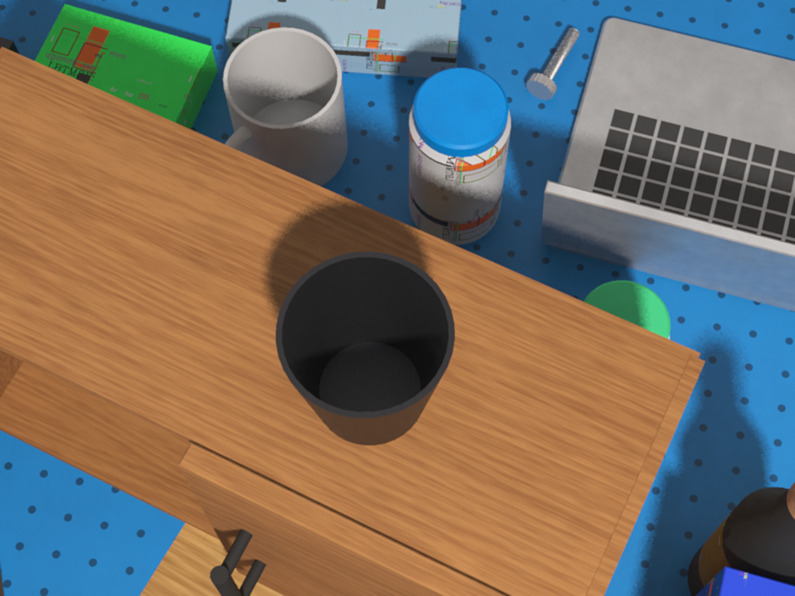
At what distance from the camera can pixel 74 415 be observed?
99.3 cm

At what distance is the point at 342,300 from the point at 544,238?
36.9cm

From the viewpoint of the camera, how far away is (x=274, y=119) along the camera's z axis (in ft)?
3.595

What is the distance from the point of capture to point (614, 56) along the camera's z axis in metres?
1.107

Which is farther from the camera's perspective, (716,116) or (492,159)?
(716,116)

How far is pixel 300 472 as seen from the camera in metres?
0.702

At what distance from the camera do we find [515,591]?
676 mm

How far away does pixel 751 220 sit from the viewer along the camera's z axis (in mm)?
1046

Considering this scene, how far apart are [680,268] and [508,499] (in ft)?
1.154

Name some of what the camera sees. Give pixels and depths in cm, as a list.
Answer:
- cup (366, 344): 72.5 cm
- box (131, 63): 107.9 cm

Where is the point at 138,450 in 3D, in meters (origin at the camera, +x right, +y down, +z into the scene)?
(-0.188, 0.111, 0.982)

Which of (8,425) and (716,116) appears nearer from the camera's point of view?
(8,425)

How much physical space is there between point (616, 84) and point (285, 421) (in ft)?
1.673

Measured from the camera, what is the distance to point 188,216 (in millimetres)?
761

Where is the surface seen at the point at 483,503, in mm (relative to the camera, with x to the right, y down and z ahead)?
(44, 105, 694)

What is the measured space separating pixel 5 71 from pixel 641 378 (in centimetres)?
41.1

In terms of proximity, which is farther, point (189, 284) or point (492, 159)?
point (492, 159)

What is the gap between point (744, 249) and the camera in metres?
0.853
